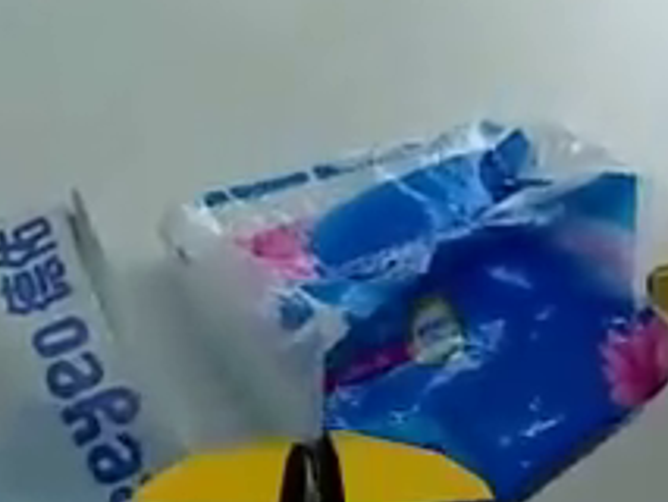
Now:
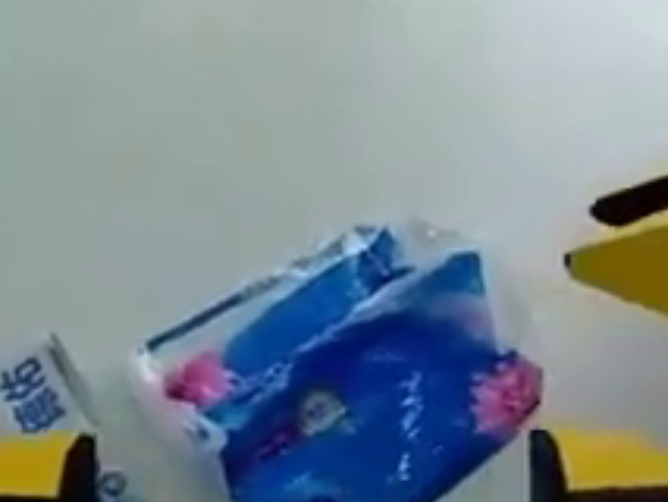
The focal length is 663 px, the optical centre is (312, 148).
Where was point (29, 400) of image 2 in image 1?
[26, 269]
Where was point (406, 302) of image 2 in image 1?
[546, 216]
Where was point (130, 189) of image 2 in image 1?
[204, 52]
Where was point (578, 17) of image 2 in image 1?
out of view
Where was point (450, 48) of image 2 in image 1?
out of view
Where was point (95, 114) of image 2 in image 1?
out of view
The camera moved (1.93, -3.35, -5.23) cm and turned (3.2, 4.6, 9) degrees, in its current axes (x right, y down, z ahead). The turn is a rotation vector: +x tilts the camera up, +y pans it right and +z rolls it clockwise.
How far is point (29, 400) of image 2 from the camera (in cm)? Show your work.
Same point in image 1: (26, 269)
Lens distortion: too large to triangulate
Estimated depth ≈ 18.8 cm
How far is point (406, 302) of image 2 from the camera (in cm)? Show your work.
Same point in image 1: (546, 216)
Lens distortion: too large to triangulate
Estimated depth ≈ 24.1 cm
